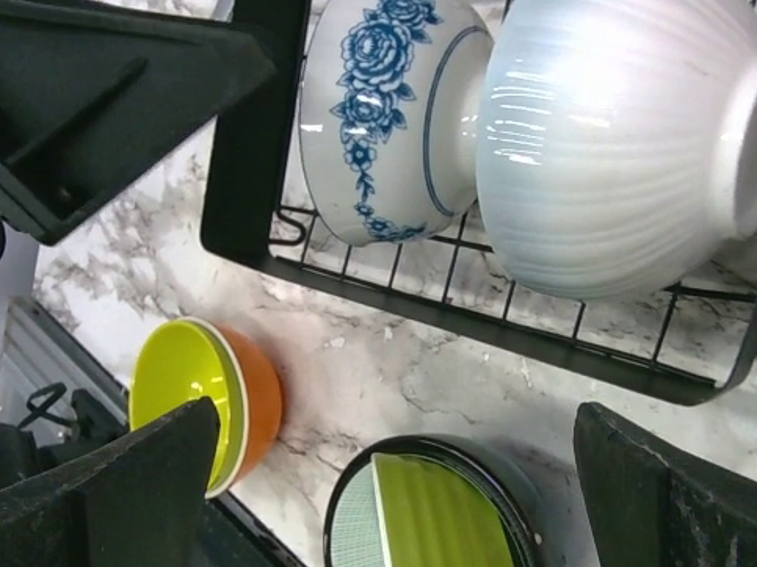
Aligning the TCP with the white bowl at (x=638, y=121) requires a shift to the right.
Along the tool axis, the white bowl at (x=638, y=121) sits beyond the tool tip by 0.075 metres.
